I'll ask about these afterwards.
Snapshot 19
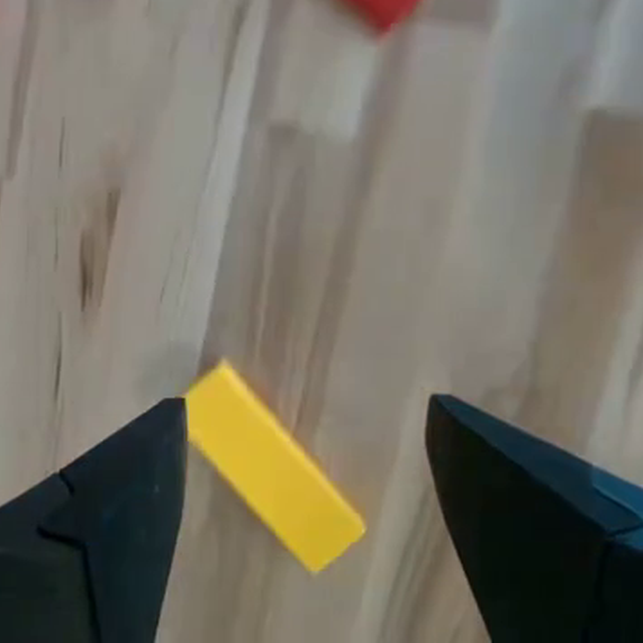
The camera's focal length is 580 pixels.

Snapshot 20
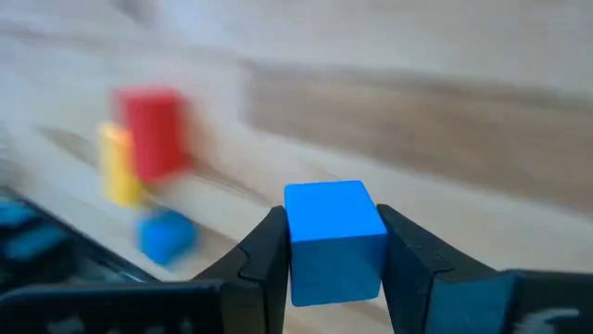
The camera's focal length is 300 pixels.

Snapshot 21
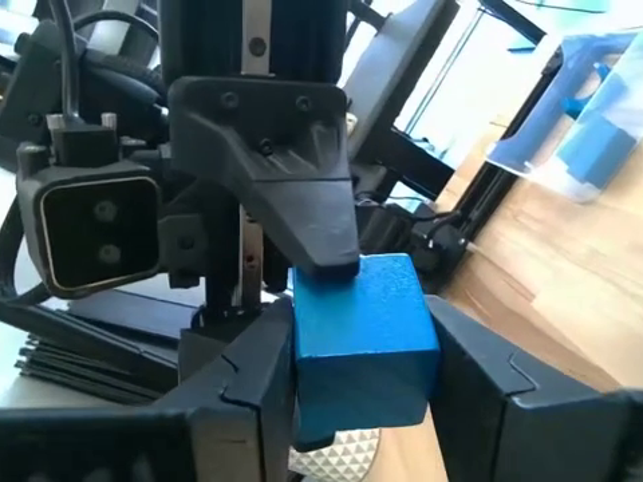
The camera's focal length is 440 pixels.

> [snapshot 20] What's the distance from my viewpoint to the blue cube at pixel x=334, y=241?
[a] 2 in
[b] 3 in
[b] 3 in
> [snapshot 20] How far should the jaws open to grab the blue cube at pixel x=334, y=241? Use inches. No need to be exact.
1 in
